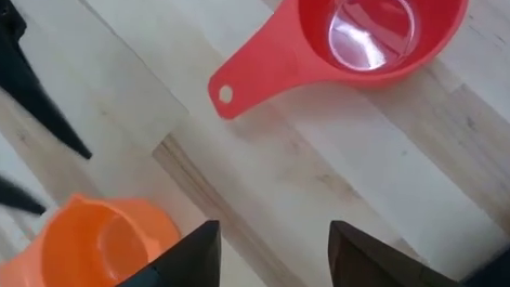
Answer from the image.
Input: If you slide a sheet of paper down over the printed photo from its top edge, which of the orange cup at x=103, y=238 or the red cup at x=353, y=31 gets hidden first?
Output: The red cup
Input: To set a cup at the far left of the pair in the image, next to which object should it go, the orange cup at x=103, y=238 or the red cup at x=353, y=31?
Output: The orange cup
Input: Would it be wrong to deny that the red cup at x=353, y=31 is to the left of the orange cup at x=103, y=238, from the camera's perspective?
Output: No
